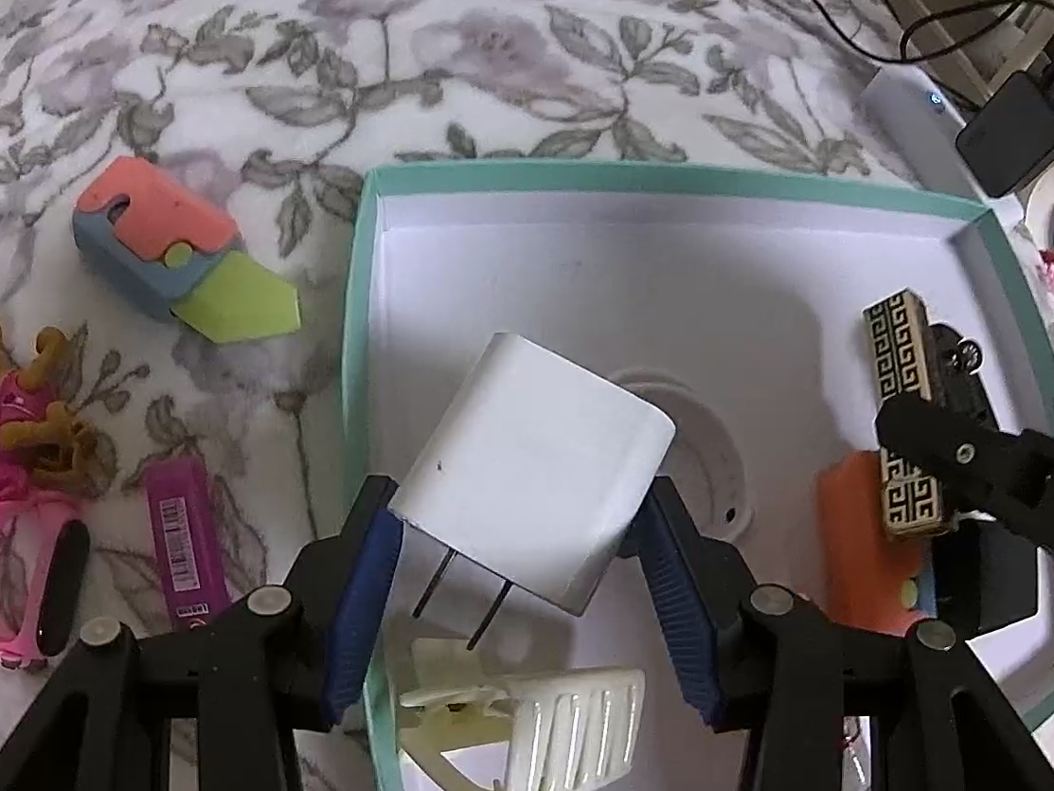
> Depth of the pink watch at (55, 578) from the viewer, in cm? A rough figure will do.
12
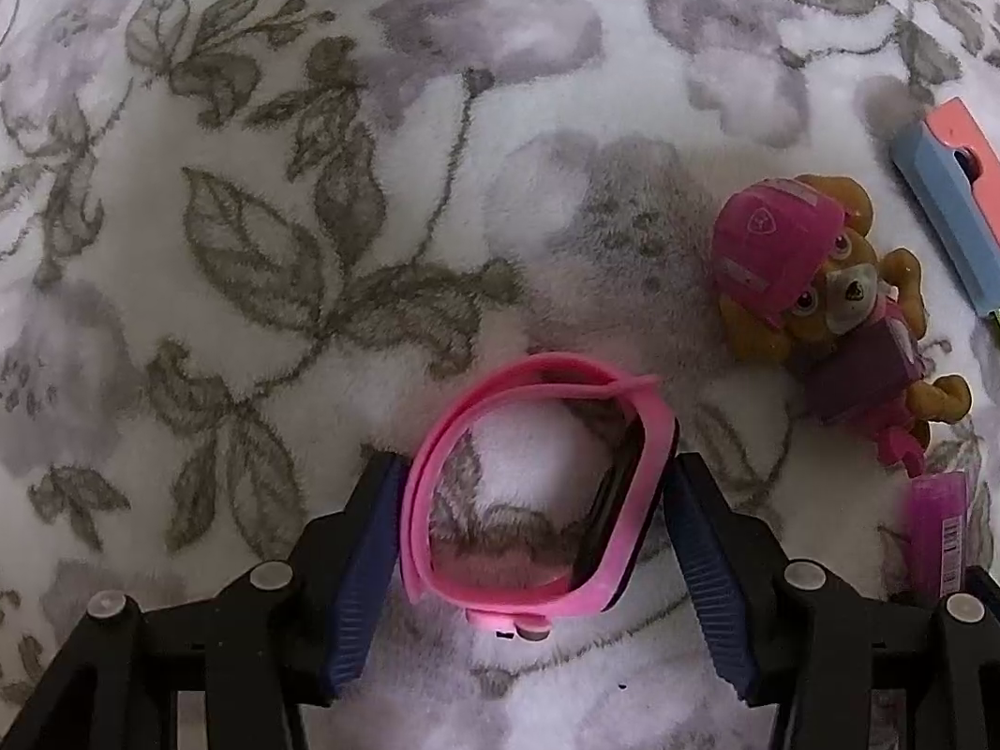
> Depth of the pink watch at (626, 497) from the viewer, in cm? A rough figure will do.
11
